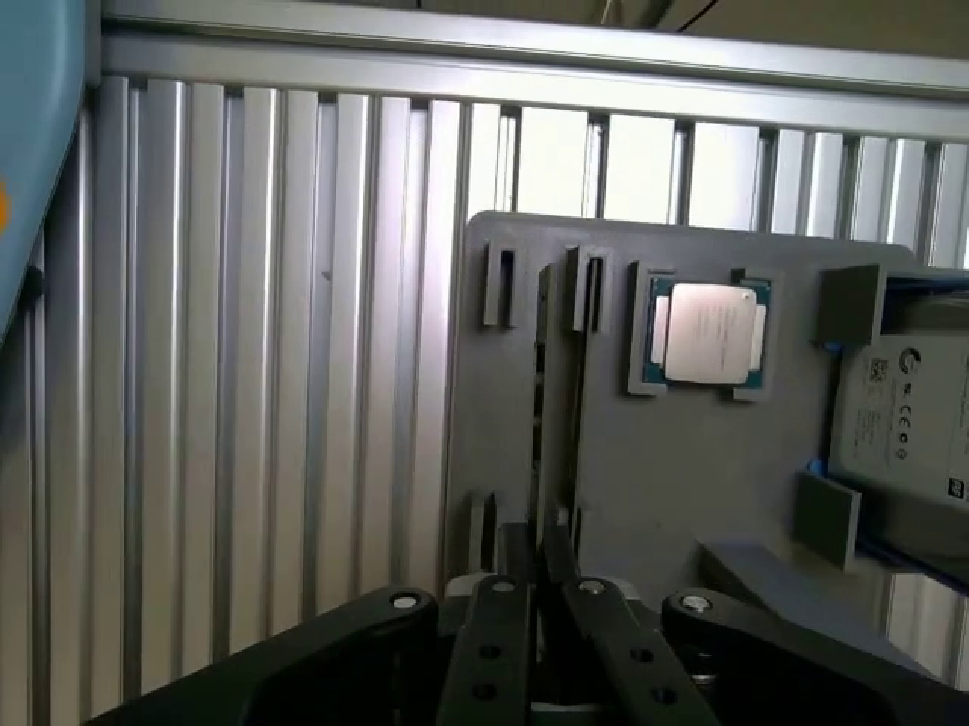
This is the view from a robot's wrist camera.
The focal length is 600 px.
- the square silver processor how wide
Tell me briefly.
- About 1.5 inches.
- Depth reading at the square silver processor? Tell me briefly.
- It's about 10.0 inches away.
